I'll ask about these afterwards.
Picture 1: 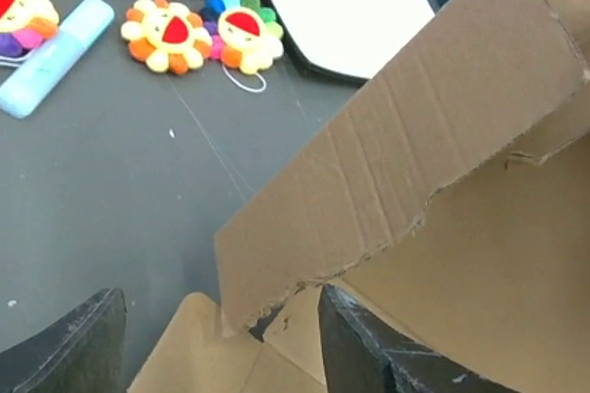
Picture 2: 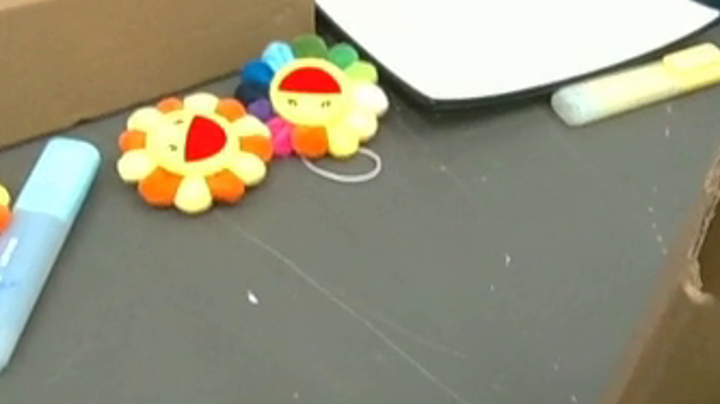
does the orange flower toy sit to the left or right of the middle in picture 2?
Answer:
left
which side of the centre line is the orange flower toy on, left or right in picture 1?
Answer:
left
